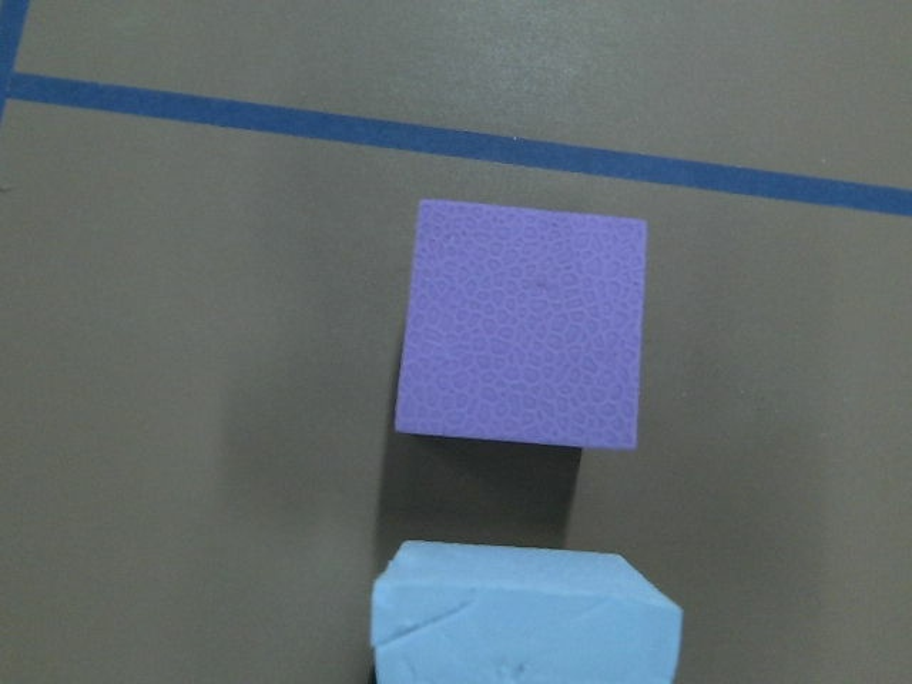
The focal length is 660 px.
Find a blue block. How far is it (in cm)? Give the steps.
Position in the image: (523, 617)
Edge pixels: (371, 612), (681, 612)
Apparent span = 681 - 371 = 310 px
Physical span ~ 6.2 cm
Distance from the camera = focal length * physical span / apparent span = 660 * 6.2 / 310 = 13.2 cm
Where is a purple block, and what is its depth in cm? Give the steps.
Position in the image: (523, 322)
Edge pixels: (406, 315), (642, 335)
Apparent span = sqrt((642 - 406)**2 + (335 - 315)**2) = 237 px
Physical span ~ 6.1 cm
Distance from the camera = focal length * physical span / apparent span = 660 * 6.1 / 237 = 17.0 cm
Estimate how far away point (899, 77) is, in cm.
24.6
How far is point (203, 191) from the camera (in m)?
0.231
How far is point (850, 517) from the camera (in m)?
0.224
